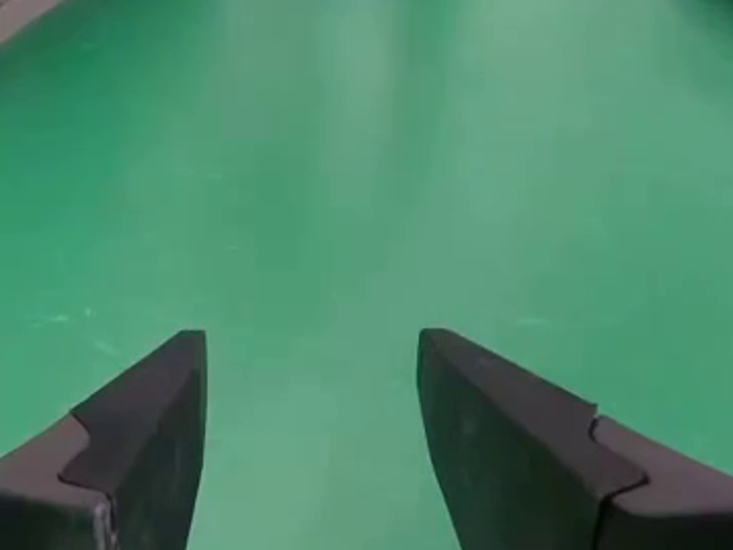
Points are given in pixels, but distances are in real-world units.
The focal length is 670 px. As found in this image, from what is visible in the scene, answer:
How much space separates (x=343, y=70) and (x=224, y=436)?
0.219 meters

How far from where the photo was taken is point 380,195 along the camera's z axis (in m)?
0.312

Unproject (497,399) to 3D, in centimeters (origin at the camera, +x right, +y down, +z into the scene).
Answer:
(1.5, 1.5, 8.4)

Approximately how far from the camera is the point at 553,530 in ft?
0.239

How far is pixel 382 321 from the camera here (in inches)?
10.68

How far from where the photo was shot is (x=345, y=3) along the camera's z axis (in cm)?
40.8

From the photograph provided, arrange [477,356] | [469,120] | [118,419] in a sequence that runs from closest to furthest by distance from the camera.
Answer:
1. [118,419]
2. [477,356]
3. [469,120]

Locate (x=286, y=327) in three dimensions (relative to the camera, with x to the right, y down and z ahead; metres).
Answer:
(-0.033, 0.021, 0.266)

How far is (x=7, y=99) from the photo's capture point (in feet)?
1.122

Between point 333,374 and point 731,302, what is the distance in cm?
16.0

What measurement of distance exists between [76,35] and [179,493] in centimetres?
37.6

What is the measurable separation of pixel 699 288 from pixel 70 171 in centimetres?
28.5

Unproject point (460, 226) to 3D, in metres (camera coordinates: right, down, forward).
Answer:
(0.040, -0.021, 0.303)

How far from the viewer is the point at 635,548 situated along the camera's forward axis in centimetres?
6.1

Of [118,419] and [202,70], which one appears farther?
[202,70]

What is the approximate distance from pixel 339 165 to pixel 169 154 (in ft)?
0.279

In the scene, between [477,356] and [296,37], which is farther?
[296,37]

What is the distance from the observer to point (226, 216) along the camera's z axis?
0.300 metres

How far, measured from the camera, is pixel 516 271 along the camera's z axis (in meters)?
0.290

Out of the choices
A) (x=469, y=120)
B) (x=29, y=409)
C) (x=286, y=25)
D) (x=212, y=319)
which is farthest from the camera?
(x=286, y=25)

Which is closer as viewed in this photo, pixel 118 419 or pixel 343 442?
pixel 118 419

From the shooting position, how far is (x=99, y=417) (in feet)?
0.231

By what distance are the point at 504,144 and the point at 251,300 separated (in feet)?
0.492
